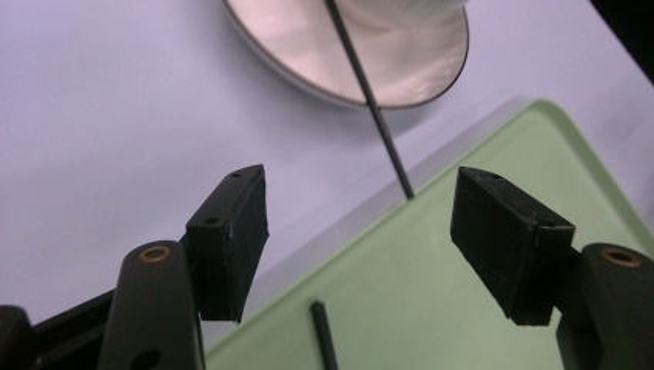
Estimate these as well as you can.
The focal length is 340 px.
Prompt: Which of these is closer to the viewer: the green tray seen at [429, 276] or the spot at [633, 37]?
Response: the green tray seen at [429, 276]

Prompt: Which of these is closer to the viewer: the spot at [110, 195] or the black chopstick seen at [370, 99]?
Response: the spot at [110, 195]

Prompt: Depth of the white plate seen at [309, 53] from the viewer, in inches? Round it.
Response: 8 in

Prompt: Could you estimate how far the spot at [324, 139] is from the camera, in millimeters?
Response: 206 mm

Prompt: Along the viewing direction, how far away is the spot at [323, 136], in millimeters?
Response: 207 mm

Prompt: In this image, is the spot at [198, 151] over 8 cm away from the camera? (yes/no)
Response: yes

